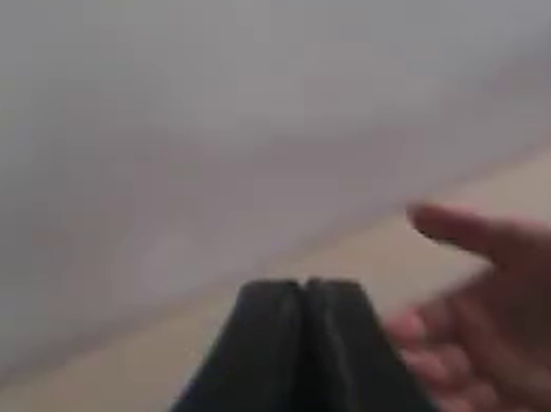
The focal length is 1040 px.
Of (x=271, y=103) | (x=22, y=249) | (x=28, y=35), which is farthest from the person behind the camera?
(x=271, y=103)

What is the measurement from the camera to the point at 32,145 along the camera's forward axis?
0.56 meters

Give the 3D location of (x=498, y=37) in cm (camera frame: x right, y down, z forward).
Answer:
(17.5, -13.2, 80.7)

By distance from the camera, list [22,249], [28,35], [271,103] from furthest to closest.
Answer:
[271,103] → [22,249] → [28,35]

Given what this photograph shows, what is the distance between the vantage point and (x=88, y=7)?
53.4cm

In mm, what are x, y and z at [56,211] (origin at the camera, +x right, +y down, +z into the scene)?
(-124, 2, 603)

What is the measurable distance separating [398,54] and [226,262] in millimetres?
190

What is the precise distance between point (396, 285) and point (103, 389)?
0.23 metres

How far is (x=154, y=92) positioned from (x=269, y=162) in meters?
0.13

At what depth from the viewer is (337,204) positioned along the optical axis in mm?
790

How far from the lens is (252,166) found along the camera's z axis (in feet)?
2.28

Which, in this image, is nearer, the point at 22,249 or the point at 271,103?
the point at 22,249

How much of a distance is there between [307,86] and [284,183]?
7.9cm

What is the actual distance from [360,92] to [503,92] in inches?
7.12

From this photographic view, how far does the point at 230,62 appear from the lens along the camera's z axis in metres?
0.63

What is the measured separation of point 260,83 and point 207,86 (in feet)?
0.14

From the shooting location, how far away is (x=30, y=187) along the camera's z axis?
1.902 feet

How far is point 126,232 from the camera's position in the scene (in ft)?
2.14

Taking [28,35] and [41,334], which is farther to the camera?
[41,334]

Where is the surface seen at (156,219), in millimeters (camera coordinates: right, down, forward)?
(-75, 8, 664)

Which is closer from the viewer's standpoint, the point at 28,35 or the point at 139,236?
the point at 28,35

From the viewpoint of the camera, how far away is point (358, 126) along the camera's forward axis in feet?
2.47

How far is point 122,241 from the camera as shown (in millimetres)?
654
